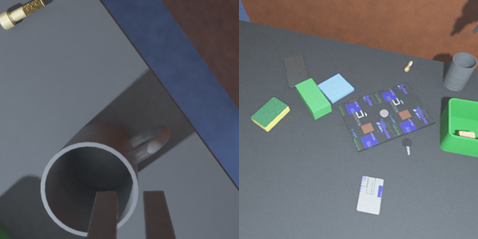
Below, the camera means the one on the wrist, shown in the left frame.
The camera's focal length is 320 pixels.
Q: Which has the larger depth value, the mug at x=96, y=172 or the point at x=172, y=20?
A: point at x=172, y=20
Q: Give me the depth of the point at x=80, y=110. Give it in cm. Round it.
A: 33
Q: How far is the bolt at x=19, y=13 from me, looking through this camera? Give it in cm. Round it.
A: 30
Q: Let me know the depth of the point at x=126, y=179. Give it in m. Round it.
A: 0.32
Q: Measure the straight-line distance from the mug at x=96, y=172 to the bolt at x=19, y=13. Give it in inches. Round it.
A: 7
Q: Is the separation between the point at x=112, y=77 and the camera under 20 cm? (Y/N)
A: N.
